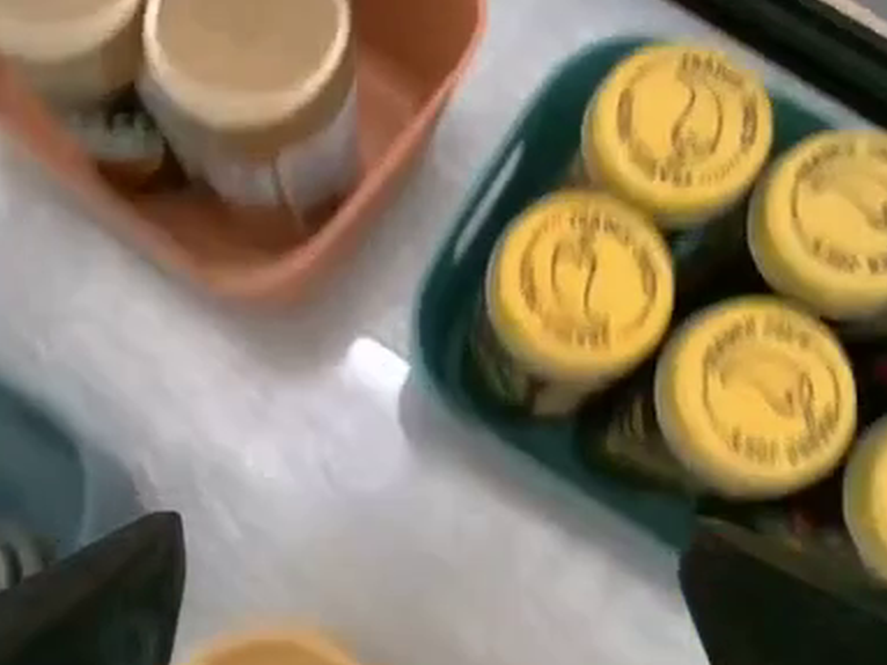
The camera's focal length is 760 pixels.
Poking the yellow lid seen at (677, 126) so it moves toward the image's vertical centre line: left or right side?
Right
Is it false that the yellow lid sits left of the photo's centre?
Yes
